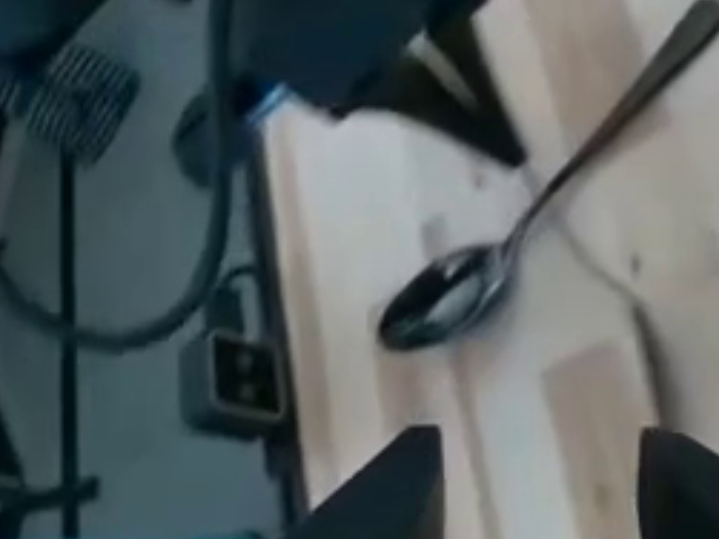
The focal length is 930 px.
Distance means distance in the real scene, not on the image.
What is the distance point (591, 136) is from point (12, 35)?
23.7 cm

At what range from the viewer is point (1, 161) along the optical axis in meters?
2.438

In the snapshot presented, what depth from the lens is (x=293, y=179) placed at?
1.783 ft

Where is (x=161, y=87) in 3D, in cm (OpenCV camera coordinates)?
(-44.9, -41.9, 223.0)

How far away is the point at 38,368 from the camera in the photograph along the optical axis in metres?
2.345

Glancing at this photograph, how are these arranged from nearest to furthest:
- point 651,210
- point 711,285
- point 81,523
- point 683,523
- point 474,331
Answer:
point 683,523
point 711,285
point 651,210
point 474,331
point 81,523

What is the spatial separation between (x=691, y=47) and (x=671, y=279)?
0.332ft

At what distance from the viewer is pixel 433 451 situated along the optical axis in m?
0.098

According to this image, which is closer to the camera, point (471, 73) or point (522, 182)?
point (471, 73)

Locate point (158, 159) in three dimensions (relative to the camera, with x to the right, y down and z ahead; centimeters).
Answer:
(-44.0, -24.4, 214.6)

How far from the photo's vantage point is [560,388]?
373 mm

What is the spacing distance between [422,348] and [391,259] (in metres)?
0.054

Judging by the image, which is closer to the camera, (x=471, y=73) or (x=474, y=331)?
(x=471, y=73)

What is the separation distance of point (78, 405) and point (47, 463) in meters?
0.148

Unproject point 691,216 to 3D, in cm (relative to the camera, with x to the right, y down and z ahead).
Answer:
(13.1, -2.1, 35.5)

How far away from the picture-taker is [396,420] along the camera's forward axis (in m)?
0.432

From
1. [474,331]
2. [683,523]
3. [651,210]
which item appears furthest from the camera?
[474,331]

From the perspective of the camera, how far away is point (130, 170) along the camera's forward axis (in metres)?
2.224

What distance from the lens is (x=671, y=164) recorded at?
36.9cm

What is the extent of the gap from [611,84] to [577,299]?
0.323 feet

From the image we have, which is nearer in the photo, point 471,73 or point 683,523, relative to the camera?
point 683,523

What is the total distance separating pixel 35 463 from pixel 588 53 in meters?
2.078

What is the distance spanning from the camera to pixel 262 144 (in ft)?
1.890
